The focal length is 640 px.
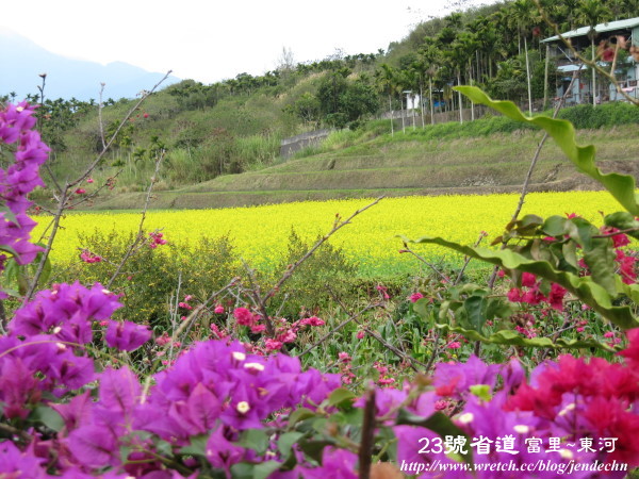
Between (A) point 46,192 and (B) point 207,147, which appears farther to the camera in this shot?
(B) point 207,147

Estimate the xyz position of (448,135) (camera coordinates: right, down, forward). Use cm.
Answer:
(579, -464, 2862)

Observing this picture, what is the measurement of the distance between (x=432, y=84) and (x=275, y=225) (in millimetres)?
25365

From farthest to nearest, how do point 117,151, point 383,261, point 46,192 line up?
point 117,151 → point 46,192 → point 383,261

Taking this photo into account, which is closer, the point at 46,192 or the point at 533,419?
the point at 533,419

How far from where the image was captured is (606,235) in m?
1.14

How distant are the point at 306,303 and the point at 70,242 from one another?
22.5ft

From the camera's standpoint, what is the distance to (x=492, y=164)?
22.7 metres

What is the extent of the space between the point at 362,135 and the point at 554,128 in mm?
32661

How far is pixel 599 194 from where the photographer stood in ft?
48.4

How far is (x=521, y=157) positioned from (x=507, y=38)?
1616 cm

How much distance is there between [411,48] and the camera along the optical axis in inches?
2067

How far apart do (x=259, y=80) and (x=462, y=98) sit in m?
27.4

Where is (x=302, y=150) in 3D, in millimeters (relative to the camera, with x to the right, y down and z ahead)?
(-850, -4582, 32969)

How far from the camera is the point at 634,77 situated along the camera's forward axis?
94.0ft

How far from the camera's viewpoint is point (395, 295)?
16.4 feet

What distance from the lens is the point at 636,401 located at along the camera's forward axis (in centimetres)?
53

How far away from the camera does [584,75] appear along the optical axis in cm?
2969

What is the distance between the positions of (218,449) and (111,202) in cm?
2560

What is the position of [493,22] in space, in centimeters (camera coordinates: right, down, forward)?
(959, -1194, 3525)

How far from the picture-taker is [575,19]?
32.2 meters

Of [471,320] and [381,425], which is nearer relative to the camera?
[381,425]

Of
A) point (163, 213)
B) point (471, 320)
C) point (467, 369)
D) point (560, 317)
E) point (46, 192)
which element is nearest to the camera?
point (467, 369)
